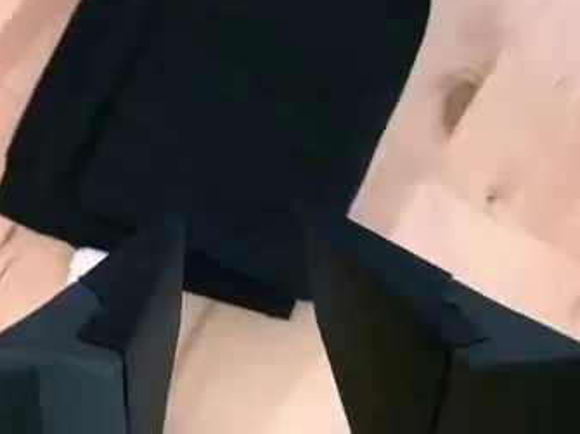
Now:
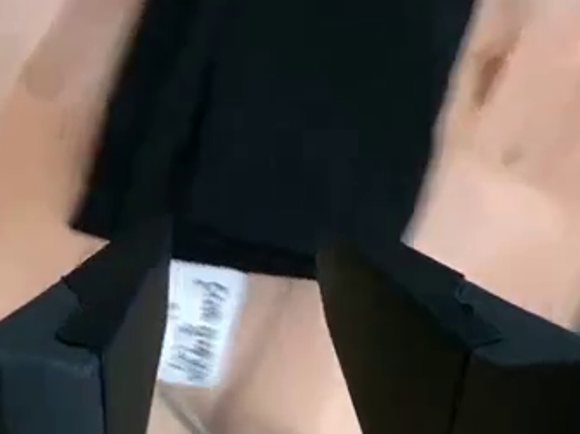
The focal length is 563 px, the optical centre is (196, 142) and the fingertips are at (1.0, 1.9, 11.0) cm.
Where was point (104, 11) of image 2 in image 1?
[53, 8]
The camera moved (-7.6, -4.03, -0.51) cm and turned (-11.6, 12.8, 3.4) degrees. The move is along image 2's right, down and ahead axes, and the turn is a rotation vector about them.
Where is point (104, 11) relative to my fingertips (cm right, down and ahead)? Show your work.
Same point in image 1: (53, 8)
Lens distortion: small
With the camera's turn undone = (53, 8) rotated by (11.6, -12.8, -3.4) degrees = (-122, -126)
Shift in x = -122 - 104 = -226 px
Pixels from centre = -122 - 196 = -318 px
Depth = (focal length × move right - pixels from centre × move ahead) / shift = (563 × (-7.6) - (-318) × (-0.51)) / (-226) = (-4278.8 - 162.18) / (-226) = -4440.98 / (-226) = 19.7 cm
Right of the camera = (x - centre x) × depth / focal length = (104 - 196) × 19.7 / 563 = -3.2 cm
Down from the camera = (y - centre y) × depth / focal length = (11 - 142) × 19.7 / 563 = -4.6 cm
Offset = (right, down, depth) - fingertips = (-3.2, -4.6, 19.7) - (1.0, 1.9, 11.0) = (-4.2, -6.5, 8.7) cm
If I closed now, would that point be between the fingertips? no
